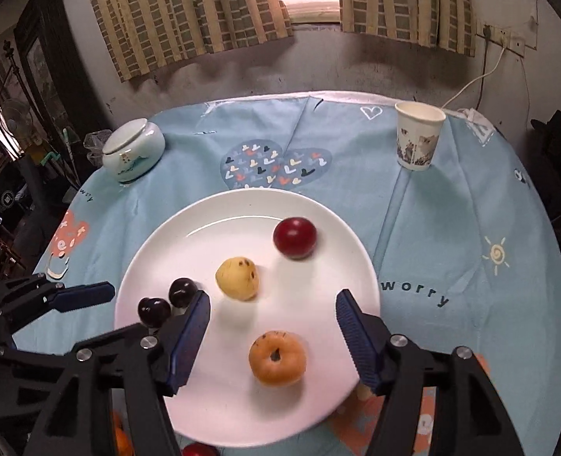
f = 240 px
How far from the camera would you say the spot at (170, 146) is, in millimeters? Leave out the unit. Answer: 432
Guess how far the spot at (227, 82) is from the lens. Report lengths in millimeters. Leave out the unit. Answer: 906
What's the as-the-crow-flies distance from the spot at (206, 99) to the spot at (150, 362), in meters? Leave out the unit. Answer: 1.182
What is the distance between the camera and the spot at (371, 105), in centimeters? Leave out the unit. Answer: 39.3
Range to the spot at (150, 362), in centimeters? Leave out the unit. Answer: 6.3
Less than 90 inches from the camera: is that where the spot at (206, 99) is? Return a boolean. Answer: True
